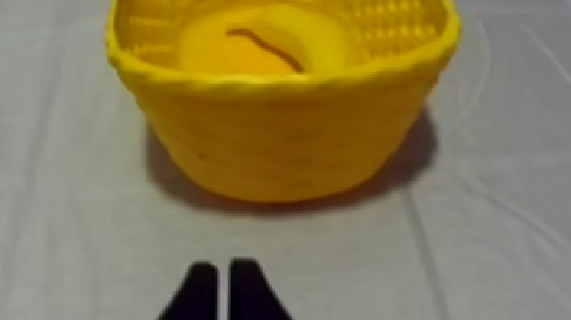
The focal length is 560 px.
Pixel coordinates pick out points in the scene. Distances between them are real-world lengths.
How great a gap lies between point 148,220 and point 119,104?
104mm

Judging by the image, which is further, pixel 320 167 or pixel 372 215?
pixel 372 215

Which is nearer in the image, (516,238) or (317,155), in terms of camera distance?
(317,155)

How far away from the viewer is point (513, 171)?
348 millimetres

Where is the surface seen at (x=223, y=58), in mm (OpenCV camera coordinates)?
(-45, -75, 408)

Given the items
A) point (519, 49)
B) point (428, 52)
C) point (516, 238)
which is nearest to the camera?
point (428, 52)

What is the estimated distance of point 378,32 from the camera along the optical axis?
383 millimetres

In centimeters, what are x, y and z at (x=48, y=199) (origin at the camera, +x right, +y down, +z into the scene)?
(-14.5, 2.4, 32.3)

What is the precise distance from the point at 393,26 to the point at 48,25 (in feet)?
0.950

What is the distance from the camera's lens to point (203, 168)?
11.55 inches

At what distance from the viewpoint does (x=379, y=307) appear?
28.3 cm

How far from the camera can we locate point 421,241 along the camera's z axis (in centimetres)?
31.1

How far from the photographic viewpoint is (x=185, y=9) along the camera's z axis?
0.416 meters

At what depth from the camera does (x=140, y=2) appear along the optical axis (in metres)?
0.341

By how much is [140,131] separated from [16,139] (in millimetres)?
90

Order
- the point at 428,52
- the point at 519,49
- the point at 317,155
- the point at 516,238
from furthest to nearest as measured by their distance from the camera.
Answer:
the point at 519,49
the point at 516,238
the point at 317,155
the point at 428,52

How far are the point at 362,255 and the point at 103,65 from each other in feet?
0.792

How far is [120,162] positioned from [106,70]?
0.318 ft

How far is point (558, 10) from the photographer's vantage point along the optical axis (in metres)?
0.481

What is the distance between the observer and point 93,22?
1.464 feet

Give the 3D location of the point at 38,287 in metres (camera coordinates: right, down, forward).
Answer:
(-0.136, 0.070, 0.283)

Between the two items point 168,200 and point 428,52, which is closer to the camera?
point 428,52

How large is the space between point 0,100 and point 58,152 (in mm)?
82
